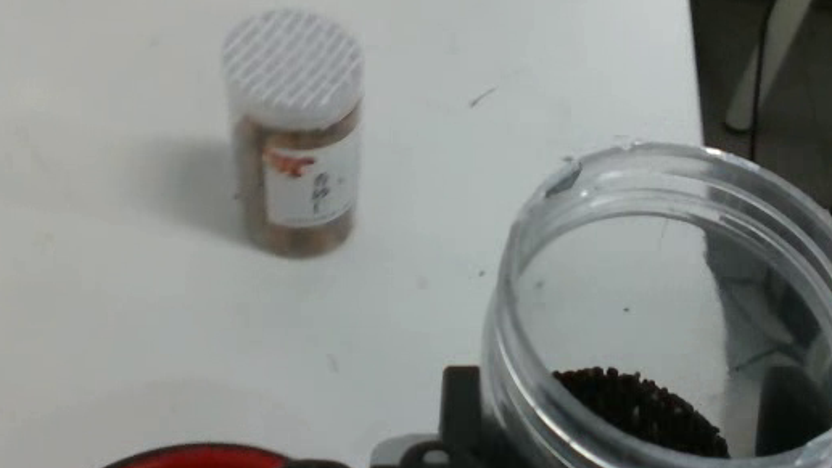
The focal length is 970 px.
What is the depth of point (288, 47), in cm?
45.1
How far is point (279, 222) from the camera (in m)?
0.499
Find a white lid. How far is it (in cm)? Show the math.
Location: (292, 61)
Edge pixels: (222, 69), (362, 69)
Size in pixels = 362 - 222 = 140 px
True size ≈ 6.2 cm
Depth = focal length · true size / size in pixels = 970 · 6.2 / 140 = 43.0 cm
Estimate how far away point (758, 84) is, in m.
1.280
